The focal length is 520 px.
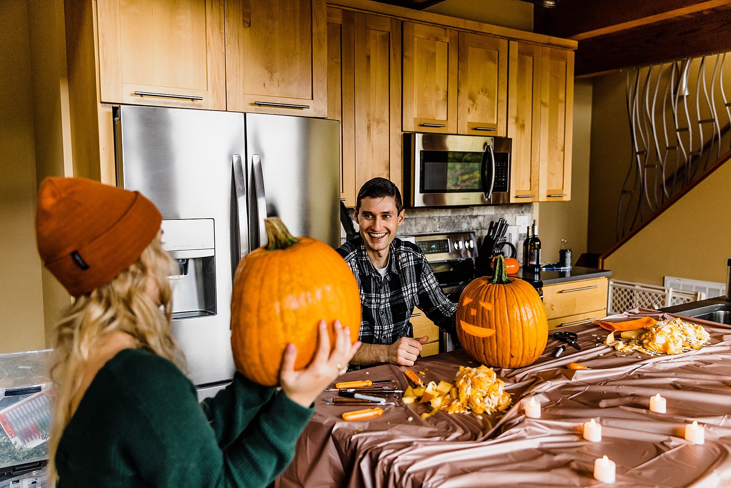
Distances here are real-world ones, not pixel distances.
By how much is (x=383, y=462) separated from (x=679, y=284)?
4415mm

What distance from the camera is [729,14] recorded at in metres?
3.85

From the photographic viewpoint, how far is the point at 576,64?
16.2 ft

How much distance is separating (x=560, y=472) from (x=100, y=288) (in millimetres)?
922

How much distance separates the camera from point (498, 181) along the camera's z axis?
3838 millimetres

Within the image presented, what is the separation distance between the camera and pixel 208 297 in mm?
2404

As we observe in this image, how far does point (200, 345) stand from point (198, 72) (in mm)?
1242

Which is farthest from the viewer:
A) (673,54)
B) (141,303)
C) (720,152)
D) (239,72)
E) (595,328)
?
(720,152)

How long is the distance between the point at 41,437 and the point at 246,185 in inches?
51.2

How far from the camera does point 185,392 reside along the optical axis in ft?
2.59

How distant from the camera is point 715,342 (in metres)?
1.86

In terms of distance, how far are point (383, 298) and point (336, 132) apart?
95 centimetres

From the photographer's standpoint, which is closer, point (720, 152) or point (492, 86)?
point (492, 86)

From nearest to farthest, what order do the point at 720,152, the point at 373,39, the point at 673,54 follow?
the point at 373,39, the point at 673,54, the point at 720,152

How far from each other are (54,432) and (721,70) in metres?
5.85

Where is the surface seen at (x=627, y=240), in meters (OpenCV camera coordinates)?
(2.55, -0.03, 5.04)

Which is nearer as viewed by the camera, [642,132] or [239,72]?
[239,72]

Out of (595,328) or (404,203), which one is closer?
(595,328)

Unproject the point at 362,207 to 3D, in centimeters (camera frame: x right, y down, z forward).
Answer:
(-1, -16, 221)

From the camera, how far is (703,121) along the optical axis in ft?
17.0

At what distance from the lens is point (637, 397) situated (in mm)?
1389

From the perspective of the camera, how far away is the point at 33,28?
10.5ft

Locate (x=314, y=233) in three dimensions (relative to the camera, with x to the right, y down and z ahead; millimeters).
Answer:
(-261, -52, 2645)
